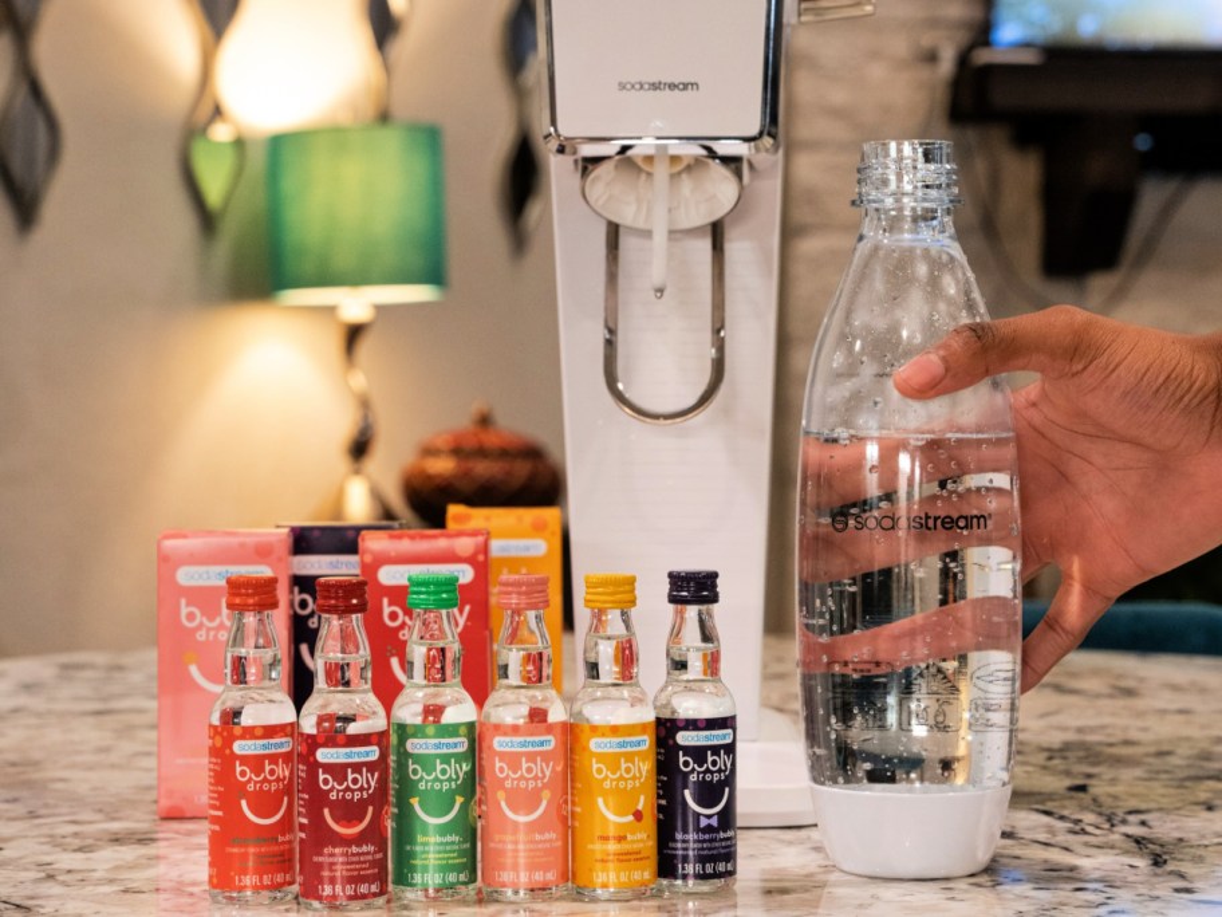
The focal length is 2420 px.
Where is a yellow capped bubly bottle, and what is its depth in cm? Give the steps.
Position in the image: (613, 754)
Endpoints: (610, 574), (615, 898)
Apparent size = √((615 - 610)² + (898 - 574)²) = 324 px
Real size ≈ 11.5 cm
Distance = focal length × real size / apparent size = 2420 × 11.5 / 324 = 85.9 cm
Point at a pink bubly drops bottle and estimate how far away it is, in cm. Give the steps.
Position in the image: (524, 756)
Endpoints: (524, 574), (524, 898)
Apparent size = 898 - 574 = 324 px
Real size ≈ 11.5 cm
Distance = focal length × real size / apparent size = 2420 × 11.5 / 324 = 85.9 cm
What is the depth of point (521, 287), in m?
2.780
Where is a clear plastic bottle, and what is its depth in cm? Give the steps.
Position in the image: (905, 548)
Endpoints: (899, 141), (915, 876)
Apparent size = √((915 - 899)² + (876 - 141)²) = 735 px
Real size ≈ 27.2 cm
Distance = focal length × real size / apparent size = 2420 × 27.2 / 735 = 89.6 cm
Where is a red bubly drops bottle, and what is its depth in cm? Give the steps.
Position in the image: (343, 762)
Endpoints: (341, 577), (341, 909)
Apparent size = 909 - 577 = 332 px
Real size ≈ 11.7 cm
Distance = focal length × real size / apparent size = 2420 × 11.7 / 332 = 85.3 cm
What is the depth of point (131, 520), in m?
2.588
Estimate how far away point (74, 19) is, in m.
2.500
